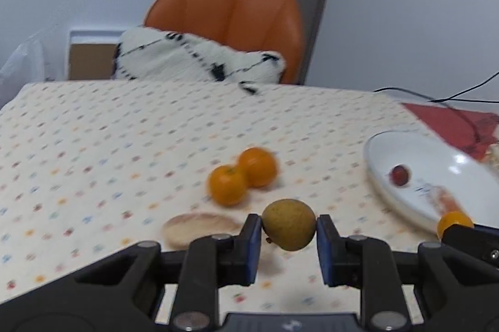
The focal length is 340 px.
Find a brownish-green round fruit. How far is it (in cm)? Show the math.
Position in the image: (288, 221)
Edges: (288, 199), (288, 250)
Span in pixels = 250 − 199 = 51 px
Actual span ≈ 2.4 cm
Distance from the camera = focal length × actual span / span in pixels = 340 × 2.4 / 51 = 16.0 cm
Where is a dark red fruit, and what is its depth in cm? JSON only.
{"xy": [399, 174], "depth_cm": 40.0}
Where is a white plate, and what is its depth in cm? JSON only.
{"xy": [434, 162], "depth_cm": 46.0}
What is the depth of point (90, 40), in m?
1.39
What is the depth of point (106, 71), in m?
1.47
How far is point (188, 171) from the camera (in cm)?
35.0
